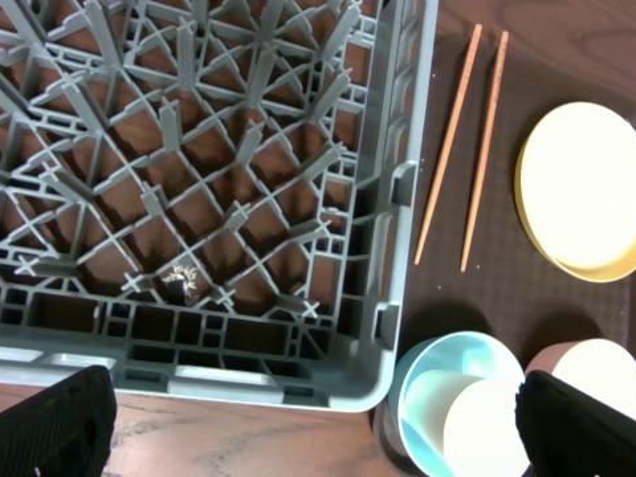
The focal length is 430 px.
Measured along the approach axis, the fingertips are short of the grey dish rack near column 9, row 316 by 0.17m.
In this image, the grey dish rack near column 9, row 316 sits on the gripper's left.
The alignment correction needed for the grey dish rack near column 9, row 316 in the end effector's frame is 0.21m to the left and 0.10m down.
